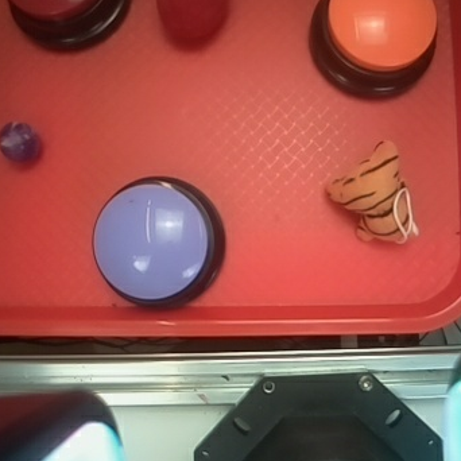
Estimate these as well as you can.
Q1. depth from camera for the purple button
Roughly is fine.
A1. The purple button sits about 262 mm away.

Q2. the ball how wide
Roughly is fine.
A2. Roughly 27 mm.

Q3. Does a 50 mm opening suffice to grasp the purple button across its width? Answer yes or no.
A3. No.

